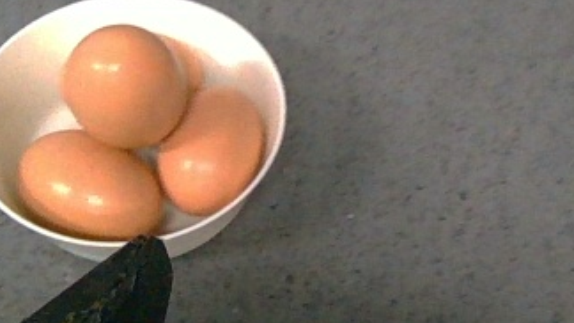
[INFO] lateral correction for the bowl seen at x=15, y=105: Left.
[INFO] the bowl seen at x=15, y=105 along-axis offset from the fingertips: 0.171 metres.
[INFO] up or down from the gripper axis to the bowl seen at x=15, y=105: Down.
